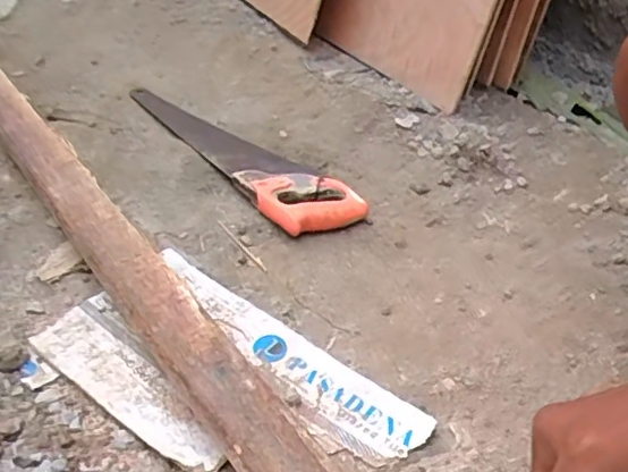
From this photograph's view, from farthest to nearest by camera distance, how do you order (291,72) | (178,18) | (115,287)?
(178,18), (291,72), (115,287)

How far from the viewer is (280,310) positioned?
700 mm

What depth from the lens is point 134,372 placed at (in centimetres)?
61.6

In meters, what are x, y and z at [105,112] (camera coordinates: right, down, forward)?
(-0.343, -0.203, 1.080)

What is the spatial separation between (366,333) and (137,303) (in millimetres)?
232

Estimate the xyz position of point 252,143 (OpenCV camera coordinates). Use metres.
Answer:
(-0.092, -0.138, 0.980)

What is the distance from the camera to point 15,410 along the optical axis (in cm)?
58.3

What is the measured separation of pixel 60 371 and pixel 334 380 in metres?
0.259

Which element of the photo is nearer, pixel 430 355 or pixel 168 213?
pixel 430 355

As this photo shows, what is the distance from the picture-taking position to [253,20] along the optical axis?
1383 millimetres

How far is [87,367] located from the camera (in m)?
0.616

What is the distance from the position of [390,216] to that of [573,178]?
28.7 cm

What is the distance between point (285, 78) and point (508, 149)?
406mm

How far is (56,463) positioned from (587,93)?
111.0 cm

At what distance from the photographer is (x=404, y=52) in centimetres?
110.1

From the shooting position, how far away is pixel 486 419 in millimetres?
593

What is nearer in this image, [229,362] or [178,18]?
[229,362]

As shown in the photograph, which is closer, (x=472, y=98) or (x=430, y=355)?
(x=430, y=355)

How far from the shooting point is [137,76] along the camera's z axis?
1.192 metres

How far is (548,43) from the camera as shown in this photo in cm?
130.4

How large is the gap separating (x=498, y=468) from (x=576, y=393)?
0.415ft

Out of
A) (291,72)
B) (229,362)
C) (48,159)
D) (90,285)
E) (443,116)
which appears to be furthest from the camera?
(291,72)

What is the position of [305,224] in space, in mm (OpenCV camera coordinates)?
(-10, -14, 787)
